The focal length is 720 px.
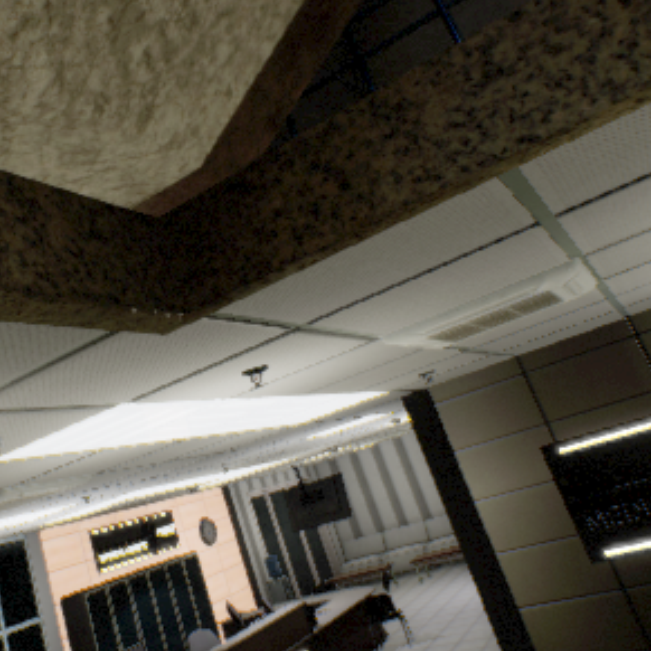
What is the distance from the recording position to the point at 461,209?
2.22 metres

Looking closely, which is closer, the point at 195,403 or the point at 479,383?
the point at 195,403

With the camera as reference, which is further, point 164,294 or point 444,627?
point 444,627

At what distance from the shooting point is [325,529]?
2056 cm

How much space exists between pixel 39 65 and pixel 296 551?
18.8 metres

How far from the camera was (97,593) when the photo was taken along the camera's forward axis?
444 inches

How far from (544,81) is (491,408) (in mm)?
6320

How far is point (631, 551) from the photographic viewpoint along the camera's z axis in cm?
717

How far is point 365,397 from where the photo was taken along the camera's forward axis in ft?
22.4

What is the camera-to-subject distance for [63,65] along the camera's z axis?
1.27 meters

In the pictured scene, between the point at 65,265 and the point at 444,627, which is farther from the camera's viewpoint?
the point at 444,627

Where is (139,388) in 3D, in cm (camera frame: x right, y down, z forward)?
(-85, 28, 313)

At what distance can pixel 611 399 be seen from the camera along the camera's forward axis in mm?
7330

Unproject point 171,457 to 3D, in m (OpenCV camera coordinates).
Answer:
(-1.47, 1.21, 6.55)

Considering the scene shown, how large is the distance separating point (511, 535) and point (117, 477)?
383 cm

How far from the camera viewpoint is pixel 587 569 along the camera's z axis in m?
7.34

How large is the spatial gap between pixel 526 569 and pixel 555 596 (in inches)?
12.1

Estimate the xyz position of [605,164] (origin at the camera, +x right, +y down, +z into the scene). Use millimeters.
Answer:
(784, -484, 2292)

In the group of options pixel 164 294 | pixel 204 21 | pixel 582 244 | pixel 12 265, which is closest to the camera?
pixel 12 265

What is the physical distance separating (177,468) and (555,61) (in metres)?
7.07

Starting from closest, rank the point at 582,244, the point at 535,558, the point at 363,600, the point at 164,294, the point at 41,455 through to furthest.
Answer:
the point at 164,294, the point at 582,244, the point at 41,455, the point at 535,558, the point at 363,600

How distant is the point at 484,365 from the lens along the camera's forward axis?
24.8 ft

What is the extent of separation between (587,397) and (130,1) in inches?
267
